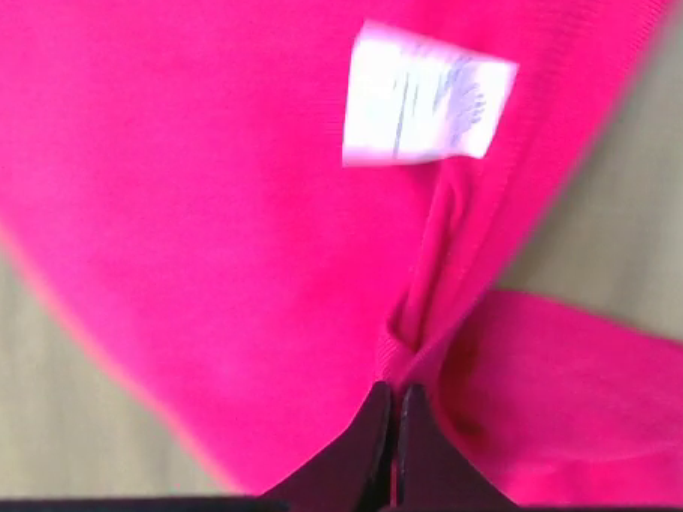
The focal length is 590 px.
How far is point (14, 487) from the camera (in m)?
0.302
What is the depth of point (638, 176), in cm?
15.8
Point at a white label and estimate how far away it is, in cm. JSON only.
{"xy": [422, 92], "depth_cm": 15.8}
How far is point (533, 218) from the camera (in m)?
0.162
